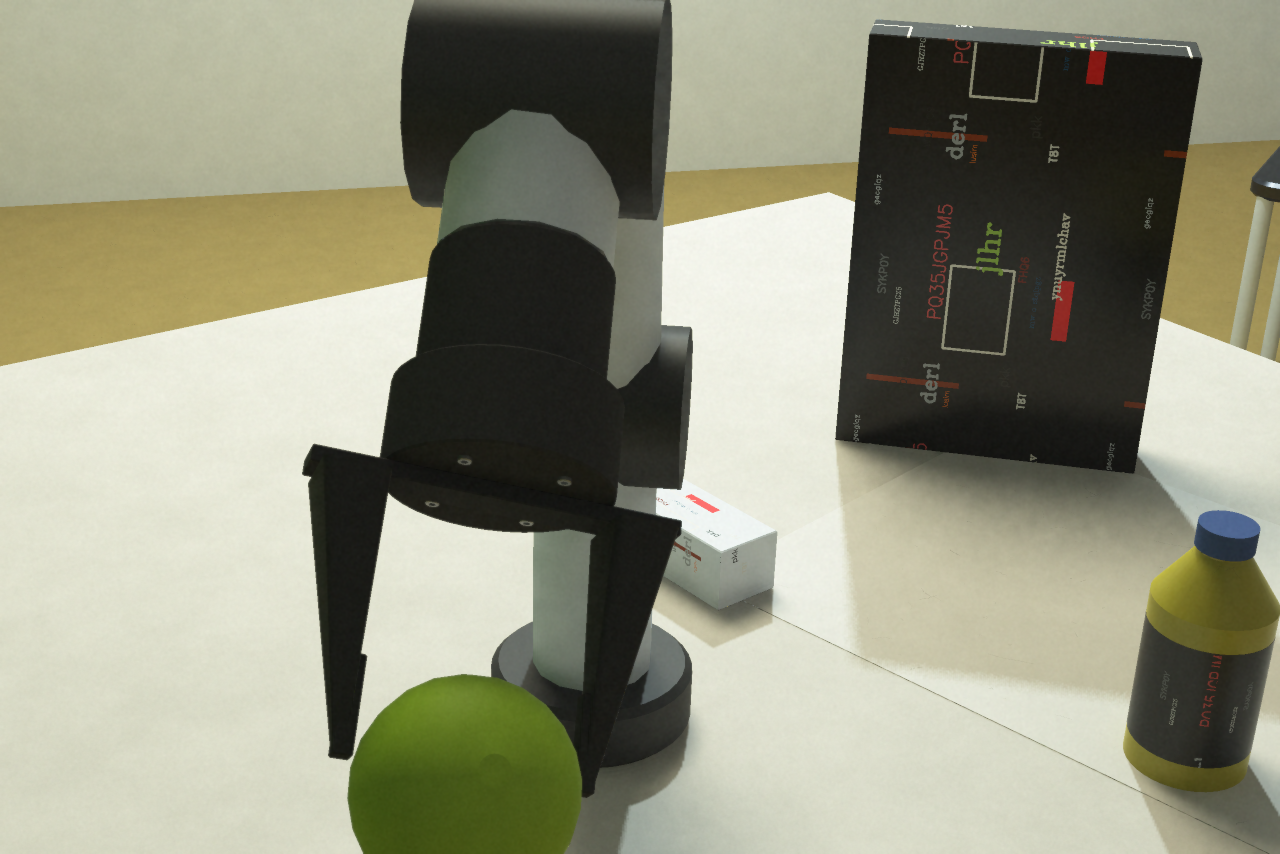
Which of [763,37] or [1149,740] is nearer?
[1149,740]

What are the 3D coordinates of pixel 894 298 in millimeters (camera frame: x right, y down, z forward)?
(179, -90, 1227)

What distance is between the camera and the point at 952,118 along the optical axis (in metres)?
1.17

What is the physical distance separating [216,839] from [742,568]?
35.8cm

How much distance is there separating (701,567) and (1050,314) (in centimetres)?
33.2

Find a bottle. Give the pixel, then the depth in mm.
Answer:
[1203,660], 873 mm

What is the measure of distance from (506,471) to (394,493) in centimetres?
4.0

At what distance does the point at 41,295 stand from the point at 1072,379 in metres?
2.69

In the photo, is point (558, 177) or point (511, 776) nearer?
point (511, 776)

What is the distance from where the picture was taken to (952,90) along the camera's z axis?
116.0 centimetres

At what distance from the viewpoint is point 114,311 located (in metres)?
3.39

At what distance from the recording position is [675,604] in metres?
1.06

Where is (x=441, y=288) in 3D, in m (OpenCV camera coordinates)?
(-0.067, -0.047, 0.592)

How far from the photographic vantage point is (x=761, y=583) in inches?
42.21

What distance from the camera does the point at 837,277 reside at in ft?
5.26

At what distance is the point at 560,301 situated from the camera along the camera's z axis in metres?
0.58

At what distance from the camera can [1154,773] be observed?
2.987ft

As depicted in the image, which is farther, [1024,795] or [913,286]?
[913,286]
